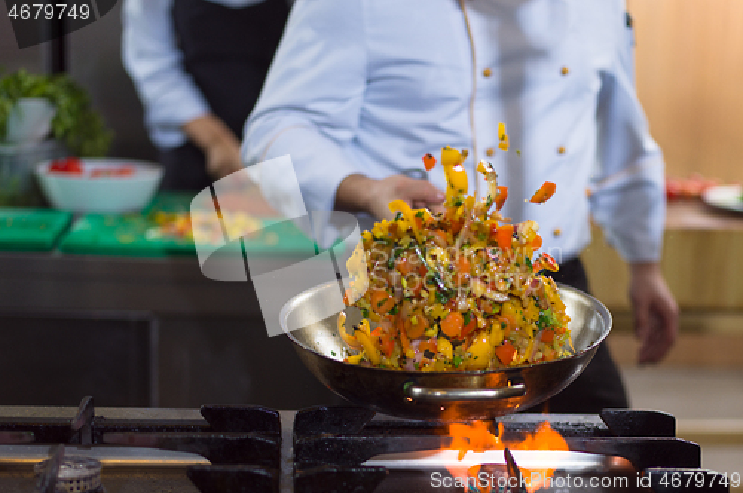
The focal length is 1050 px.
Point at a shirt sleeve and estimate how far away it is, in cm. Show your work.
Pixel: (629, 167)
Edges: (623, 18), (638, 262)
Apparent size = sqrt((638 - 623)^2 + (262 - 18)^2) = 244 px
Actual size ≈ 39.8 cm
Depth = focal length * actual size / apparent size = 1050 * 39.8 / 244 = 171.3 cm
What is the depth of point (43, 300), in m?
1.784
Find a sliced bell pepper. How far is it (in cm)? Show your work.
Pixel: (453, 175)
Edges: (451, 147), (456, 205)
Apparent size = sqrt((456 - 451)^2 + (205 - 147)^2) = 58 px
Actual size ≈ 6.4 cm
Depth = focal length * actual size / apparent size = 1050 * 6.4 / 58 = 115.9 cm
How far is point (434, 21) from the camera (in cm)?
151.5
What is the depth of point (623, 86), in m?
1.644
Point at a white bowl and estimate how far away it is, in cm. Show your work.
Pixel: (100, 186)
Edges: (42, 187), (159, 183)
Apparent size = sqrt((159 - 42)^2 + (187 - 183)^2) = 117 px
Actual size ≈ 21.2 cm
Depth = focal length * actual size / apparent size = 1050 * 21.2 / 117 = 190.3 cm
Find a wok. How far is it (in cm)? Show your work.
Pixel: (440, 383)
Edges: (303, 363), (583, 369)
Apparent size = sqrt((583 - 303)^2 + (369 - 363)^2) = 280 px
Actual size ≈ 28.7 cm
Depth = focal length * actual size / apparent size = 1050 * 28.7 / 280 = 107.6 cm
